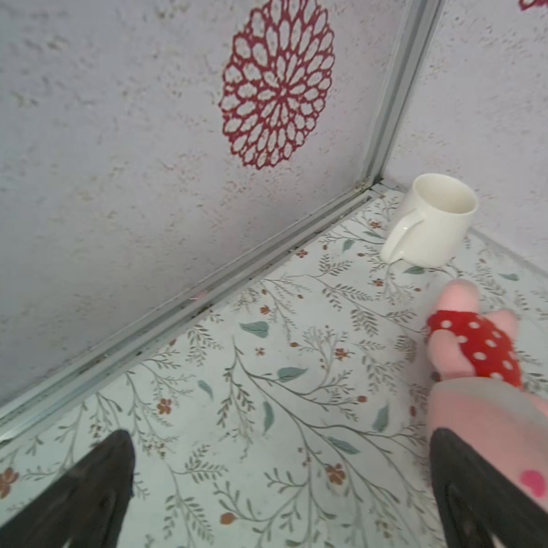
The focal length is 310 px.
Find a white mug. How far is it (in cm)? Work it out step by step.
Position in the image: (439, 231)
Edges: (414, 264), (450, 177)
Apparent size = √((450 - 414)² + (264 - 177)²) = 94 px
Actual size ≈ 11.6 cm
Distance = focal length · actual size / apparent size = 310 · 11.6 / 94 = 38.3 cm
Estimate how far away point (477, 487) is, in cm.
7.5
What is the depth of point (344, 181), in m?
0.546
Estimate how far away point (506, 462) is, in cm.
19.9
